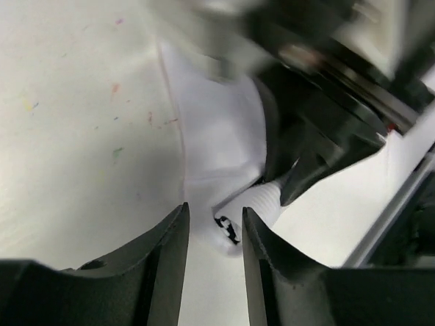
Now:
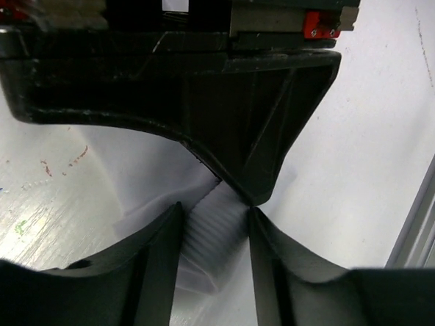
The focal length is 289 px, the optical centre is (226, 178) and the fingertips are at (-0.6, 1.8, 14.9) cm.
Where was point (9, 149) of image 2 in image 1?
[133, 93]
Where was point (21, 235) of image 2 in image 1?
[115, 157]
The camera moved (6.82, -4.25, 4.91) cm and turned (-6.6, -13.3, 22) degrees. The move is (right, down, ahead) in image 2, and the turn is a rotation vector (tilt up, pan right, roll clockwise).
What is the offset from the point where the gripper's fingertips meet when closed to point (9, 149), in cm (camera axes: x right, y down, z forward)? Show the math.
Match in image 1: (133, 93)
Lens distortion: small
Corrected for the turn = (133, 93) rotated by (6.6, 13.3, -22) degrees = (170, 90)
Parallax in x = 170 - 9 = 161 px
Pixels from centre = 170 - 226 = -56 px
Depth = (focal length * move right - pixels from centre * move ahead) / parallax = (289 * 6.82 - (-56) * 4.91) / 161 = (1970.98 - (-274.96)) / 161 = 2245.94 / 161 = 13.9 cm
Right of the camera ≈ -10.6 cm
Down from the camera ≈ -1.4 cm
Offset = (right, down, depth) - fingertips = (-10.6, -1.4, 13.9) - (-0.6, 1.8, 14.9) = (-10.0, -3.2, -1.0) cm
Would closing now pinch that exact spot? no
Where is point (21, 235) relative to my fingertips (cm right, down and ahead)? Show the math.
Match in image 1: (115, 157)
Lens distortion: small
Corrected for the turn = (115, 157) rotated by (6.6, 13.3, -22) degrees = (179, 155)
Parallax in x = 179 - 21 = 158 px
Pixels from centre = 179 - 226 = -47 px
Depth = (focal length * move right - pixels from centre * move ahead) / parallax = (289 * 6.82 - (-47) * 4.91) / 158 = (1970.98 - (-230.77)) / 158 = 2201.75 / 158 = 13.9 cm
Right of the camera ≈ -10.0 cm
Down from the camera ≈ 2.8 cm
Offset = (right, down, depth) - fingertips = (-10.0, 2.8, 13.9) - (-0.6, 1.8, 14.9) = (-9.4, 1.0, -1.0) cm
Would closing now pinch that exact spot? no
